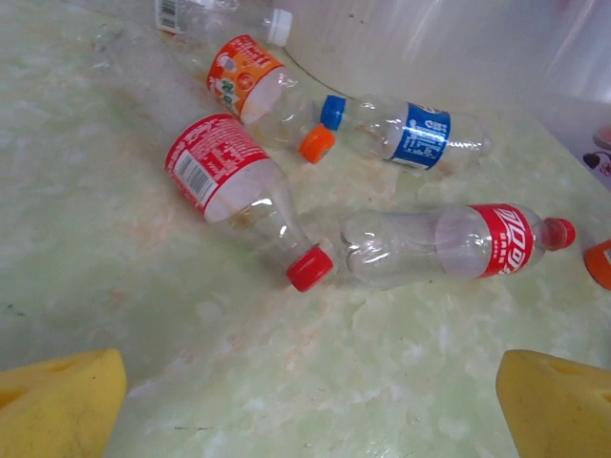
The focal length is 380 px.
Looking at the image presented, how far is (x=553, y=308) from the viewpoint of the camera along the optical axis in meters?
0.351

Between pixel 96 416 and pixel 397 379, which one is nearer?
pixel 96 416

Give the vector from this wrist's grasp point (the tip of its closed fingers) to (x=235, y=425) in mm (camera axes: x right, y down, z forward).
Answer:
(-43, 87, 126)

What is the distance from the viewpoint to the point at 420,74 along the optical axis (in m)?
0.380

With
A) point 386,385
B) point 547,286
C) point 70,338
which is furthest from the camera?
point 547,286

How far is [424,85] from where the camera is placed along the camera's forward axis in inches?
15.70

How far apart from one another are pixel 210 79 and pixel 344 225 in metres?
0.167

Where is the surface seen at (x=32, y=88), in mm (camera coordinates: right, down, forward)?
(-209, -108, 285)

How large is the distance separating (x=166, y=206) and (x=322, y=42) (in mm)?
227

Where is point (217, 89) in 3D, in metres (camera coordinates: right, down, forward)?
(-0.073, -0.116, 0.310)

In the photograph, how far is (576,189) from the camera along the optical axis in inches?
18.27

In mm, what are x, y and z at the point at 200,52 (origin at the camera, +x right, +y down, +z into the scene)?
(-102, -172, 362)

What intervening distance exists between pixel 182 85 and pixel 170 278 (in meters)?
0.142

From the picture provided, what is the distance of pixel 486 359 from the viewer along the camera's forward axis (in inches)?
11.79

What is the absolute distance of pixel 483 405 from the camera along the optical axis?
279mm

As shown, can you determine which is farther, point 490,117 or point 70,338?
point 490,117

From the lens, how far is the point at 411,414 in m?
0.258

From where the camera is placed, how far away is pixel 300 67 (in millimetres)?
405

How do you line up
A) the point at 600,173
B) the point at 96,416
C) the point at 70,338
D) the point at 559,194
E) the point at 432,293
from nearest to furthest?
the point at 96,416 < the point at 70,338 < the point at 432,293 < the point at 559,194 < the point at 600,173

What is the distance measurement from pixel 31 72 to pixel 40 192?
0.373ft

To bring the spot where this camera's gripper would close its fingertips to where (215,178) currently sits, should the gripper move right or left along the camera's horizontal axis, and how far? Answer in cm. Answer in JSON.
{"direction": "left", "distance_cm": 5.8}

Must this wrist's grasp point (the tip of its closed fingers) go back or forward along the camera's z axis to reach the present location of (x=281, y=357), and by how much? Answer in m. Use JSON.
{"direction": "forward", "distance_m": 0.153}

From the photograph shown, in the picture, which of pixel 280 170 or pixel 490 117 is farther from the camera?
pixel 490 117

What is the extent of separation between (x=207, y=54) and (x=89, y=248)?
8.73 inches

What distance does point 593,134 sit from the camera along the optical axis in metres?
0.533

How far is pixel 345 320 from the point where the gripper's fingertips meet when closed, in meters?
0.187

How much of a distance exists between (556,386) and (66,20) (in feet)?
1.392
